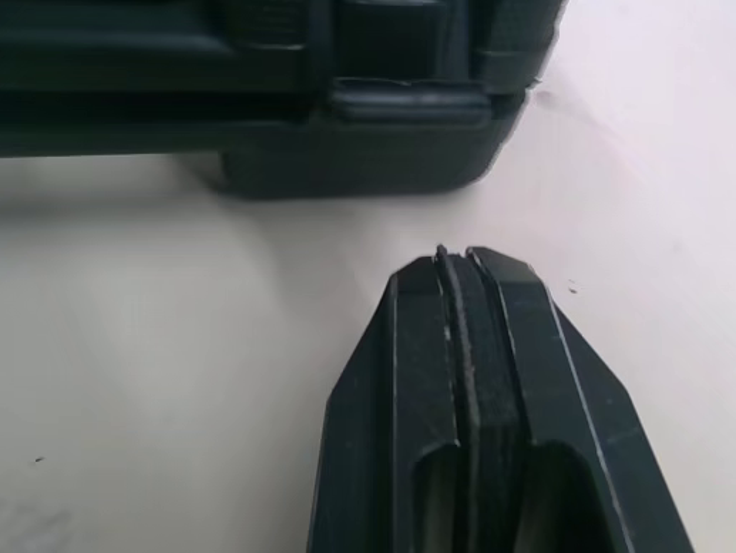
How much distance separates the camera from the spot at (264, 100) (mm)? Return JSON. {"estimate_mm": 93}
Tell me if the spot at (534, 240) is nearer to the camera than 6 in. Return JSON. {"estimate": true}
